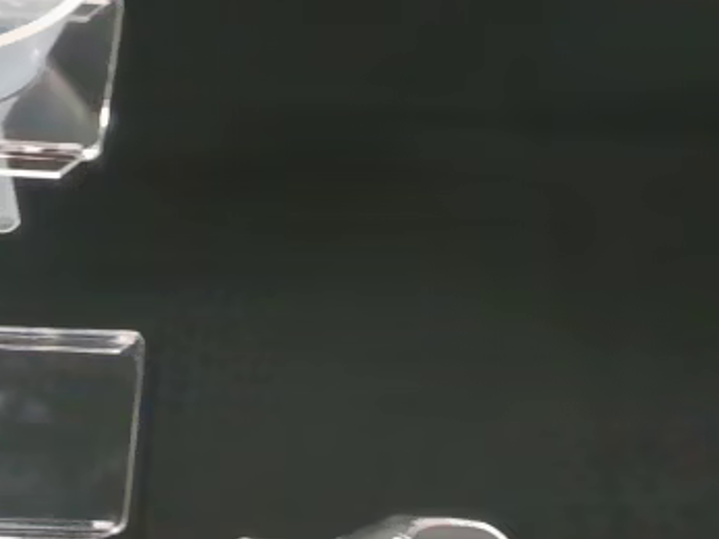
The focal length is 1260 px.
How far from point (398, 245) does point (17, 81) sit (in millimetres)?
264

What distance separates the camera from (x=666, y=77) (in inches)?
26.80

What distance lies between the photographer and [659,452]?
51.6 centimetres

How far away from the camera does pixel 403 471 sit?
1.627ft

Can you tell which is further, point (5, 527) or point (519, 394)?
point (519, 394)

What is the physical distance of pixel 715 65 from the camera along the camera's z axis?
69.2cm

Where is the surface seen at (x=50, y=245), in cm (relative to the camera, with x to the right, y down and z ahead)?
(-13.8, -1.1, 55.9)

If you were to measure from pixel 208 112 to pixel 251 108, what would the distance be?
22mm

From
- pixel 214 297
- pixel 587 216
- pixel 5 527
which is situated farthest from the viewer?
pixel 587 216

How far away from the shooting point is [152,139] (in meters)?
0.612

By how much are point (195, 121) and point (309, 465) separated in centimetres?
20.8

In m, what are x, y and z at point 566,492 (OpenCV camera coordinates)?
(0.080, 0.087, 0.498)

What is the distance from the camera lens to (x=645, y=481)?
505 millimetres

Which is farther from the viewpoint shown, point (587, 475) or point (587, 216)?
point (587, 216)

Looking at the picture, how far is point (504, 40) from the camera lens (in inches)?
27.19

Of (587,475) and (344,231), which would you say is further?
(344,231)

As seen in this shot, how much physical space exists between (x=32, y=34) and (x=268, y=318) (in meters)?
0.240

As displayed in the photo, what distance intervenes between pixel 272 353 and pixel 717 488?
184 mm

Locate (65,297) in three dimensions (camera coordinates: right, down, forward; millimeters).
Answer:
(-127, 12, 539)

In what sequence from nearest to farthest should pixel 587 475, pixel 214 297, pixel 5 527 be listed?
pixel 5 527 → pixel 587 475 → pixel 214 297

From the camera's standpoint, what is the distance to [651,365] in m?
0.545

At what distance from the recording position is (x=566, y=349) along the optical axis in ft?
1.794

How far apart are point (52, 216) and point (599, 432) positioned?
0.847 feet
